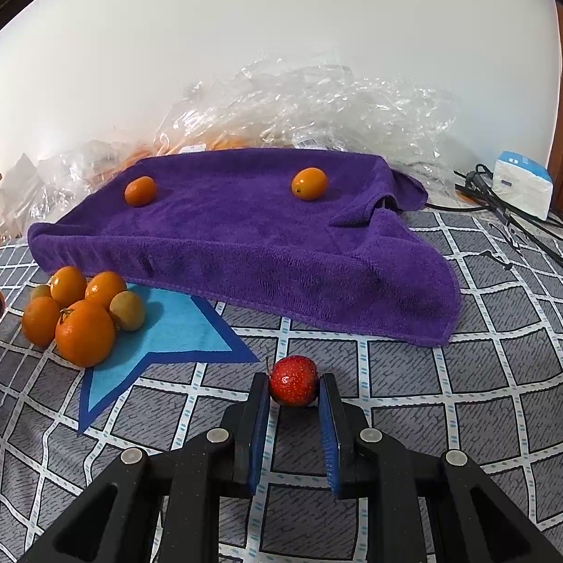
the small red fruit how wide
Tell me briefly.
1.9 centimetres, roughly.
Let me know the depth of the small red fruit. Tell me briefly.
Close to 11.0 centimetres.
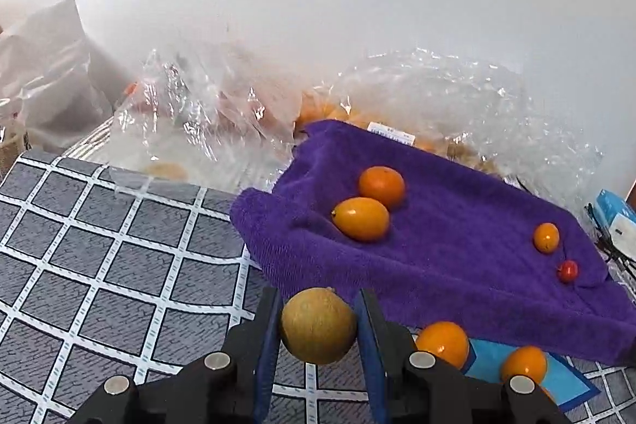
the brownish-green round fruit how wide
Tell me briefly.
2.6 centimetres, roughly.
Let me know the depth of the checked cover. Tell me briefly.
Close to 15.7 centimetres.
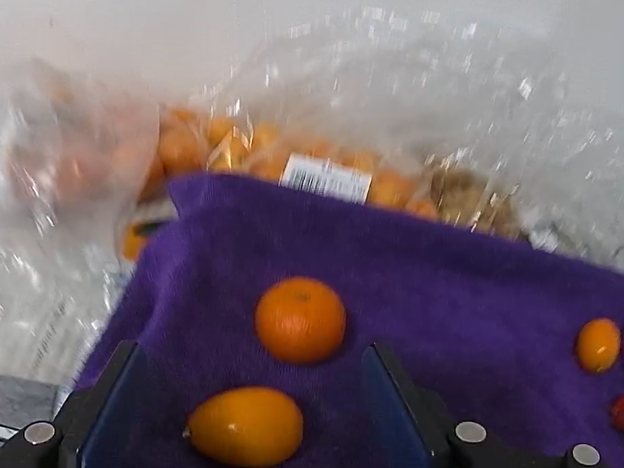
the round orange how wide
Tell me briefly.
4.2 centimetres, roughly.
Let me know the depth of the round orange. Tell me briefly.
Close to 17.9 centimetres.
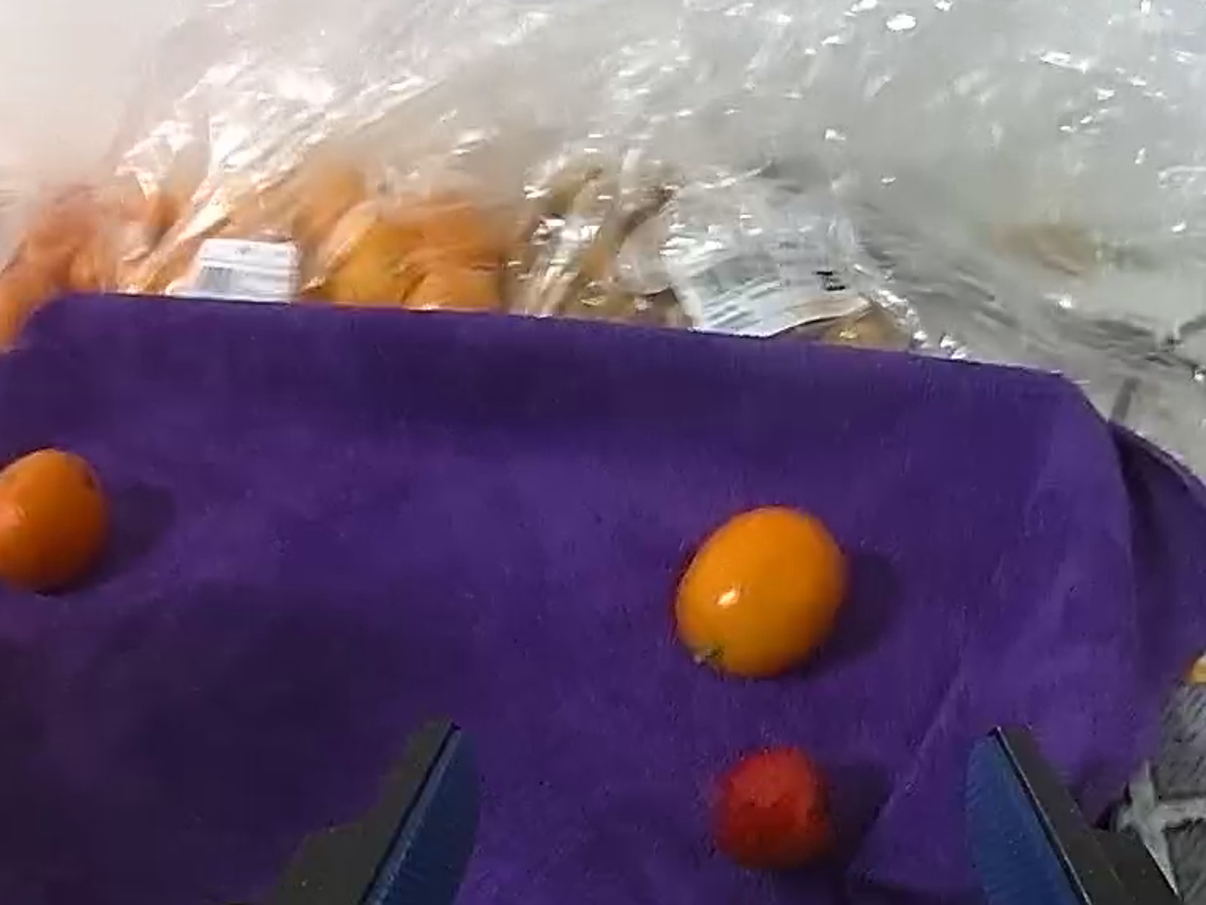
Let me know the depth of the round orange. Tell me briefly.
Close to 21.5 centimetres.
